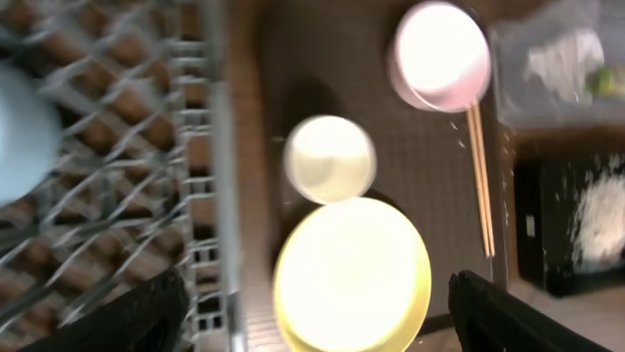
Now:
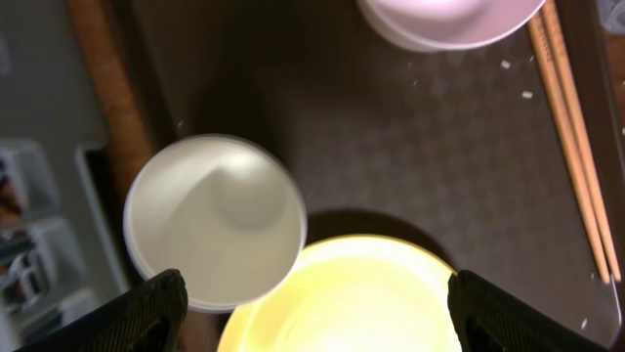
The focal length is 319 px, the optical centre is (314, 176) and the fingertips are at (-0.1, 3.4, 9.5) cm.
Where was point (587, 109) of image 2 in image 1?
[487, 158]
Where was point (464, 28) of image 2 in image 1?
[438, 101]
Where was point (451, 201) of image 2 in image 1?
[417, 196]
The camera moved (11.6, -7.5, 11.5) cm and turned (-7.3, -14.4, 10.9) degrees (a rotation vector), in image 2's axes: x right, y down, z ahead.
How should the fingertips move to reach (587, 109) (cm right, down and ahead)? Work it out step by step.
Match in image 1: (487, 158)
Lens distortion: small
With the camera's turn undone = (487, 158) rotated by (7.3, 14.4, -10.9) degrees = (603, 60)
Disparity in y = 60 - 109 = -49 px
Pixels from centre = 60 - 176 = -116 px
Depth = (focal length * move down - pixels from centre * move ahead) / disparity = (319 * (-7.5) - (-116) * 11.5) / (-49) = (-2392.5 - (-1334)) / (-49) = -1058.5 / (-49) = 21.6 cm
Right of the camera ≈ 18.8 cm
Down from the camera ≈ -4.6 cm
From the fingertips = (right, down, depth) - fingertips = (18.8, -4.6, 21.6) - (-0.1, 3.4, 9.5) = (18.9, -8.0, 12.1) cm
Would the fingertips close on that exact spot? no
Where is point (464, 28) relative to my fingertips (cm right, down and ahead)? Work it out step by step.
Match in image 1: (438, 101)
Lens distortion: small
With the camera's turn undone = (438, 101) rotated by (7.3, 14.4, -10.9) degrees = (526, 7)
Disparity in x = 526 - 464 = 62 px
Pixels from centre = 526 - 314 = 212 px
Depth = (focal length * move right - pixels from centre * move ahead) / disparity = (319 * 11.6 - 212 * 11.5) / 62 = (3700.4 - 2438) / 62 = 1262.4 / 62 = 20.4 cm
Right of the camera ≈ 9.7 cm
Down from the camera ≈ -9.5 cm
From the fingertips = (right, down, depth) - fingertips = (9.7, -9.5, 20.4) - (-0.1, 3.4, 9.5) = (9.8, -12.9, 10.9) cm
Would the fingertips close on that exact spot? no
